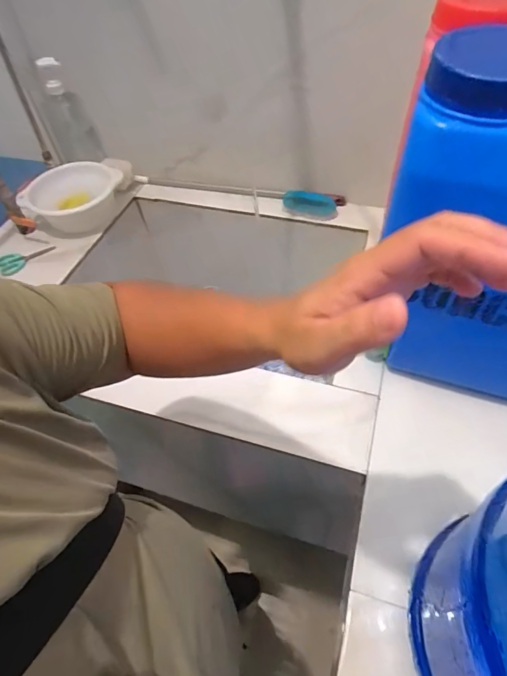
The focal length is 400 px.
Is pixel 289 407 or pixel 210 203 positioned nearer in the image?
pixel 289 407

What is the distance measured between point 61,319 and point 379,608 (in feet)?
1.571

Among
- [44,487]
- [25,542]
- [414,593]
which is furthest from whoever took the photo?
[414,593]

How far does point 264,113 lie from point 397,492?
0.754 metres

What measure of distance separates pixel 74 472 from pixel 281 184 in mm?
912

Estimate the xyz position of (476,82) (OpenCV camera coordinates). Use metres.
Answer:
(0.189, -0.216, 0.342)

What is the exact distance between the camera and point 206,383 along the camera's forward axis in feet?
2.211

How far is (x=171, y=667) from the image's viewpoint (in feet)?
1.053

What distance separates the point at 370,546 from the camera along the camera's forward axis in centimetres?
51.7

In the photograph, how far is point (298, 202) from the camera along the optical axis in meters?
0.925

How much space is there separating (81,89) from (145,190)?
0.798 ft

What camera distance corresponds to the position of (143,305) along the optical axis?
390 millimetres

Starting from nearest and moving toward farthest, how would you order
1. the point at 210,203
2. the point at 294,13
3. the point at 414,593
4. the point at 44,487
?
the point at 44,487 < the point at 414,593 < the point at 294,13 < the point at 210,203

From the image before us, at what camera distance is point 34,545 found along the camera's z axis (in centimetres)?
22.9

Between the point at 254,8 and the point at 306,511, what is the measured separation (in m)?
0.872

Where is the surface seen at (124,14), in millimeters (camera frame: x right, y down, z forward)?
(-249, -627, 784)

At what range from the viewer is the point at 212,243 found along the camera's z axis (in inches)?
40.01

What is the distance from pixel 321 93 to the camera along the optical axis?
78.9 centimetres

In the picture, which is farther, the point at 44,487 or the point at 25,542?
the point at 44,487

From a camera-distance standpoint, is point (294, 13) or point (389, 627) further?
point (294, 13)

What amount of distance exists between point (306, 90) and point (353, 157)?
0.228 meters

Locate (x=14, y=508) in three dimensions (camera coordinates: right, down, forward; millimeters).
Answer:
(-138, 99, 234)

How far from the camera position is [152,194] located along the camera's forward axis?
101.5 centimetres
